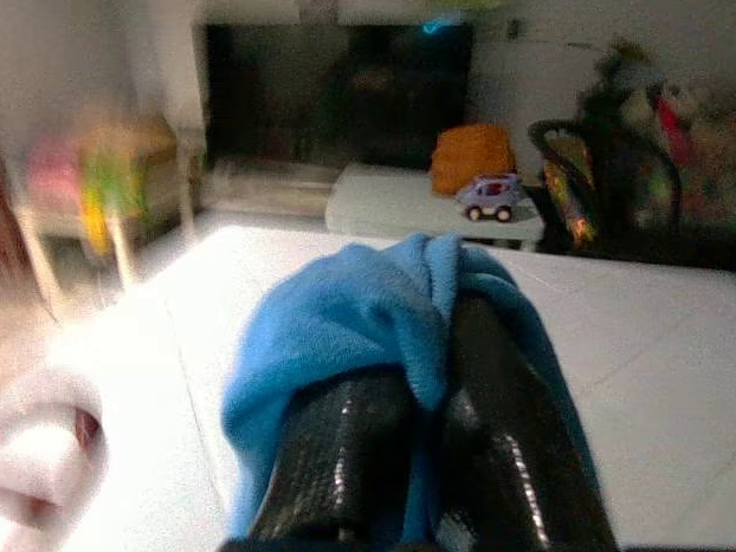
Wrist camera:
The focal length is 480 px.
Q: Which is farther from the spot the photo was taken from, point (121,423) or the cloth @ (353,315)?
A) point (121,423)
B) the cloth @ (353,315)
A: A
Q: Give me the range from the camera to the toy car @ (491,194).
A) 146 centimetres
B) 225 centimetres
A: A
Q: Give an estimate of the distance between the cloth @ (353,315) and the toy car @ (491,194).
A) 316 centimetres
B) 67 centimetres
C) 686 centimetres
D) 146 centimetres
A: D
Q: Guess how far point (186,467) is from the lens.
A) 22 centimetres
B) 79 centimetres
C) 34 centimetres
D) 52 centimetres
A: C
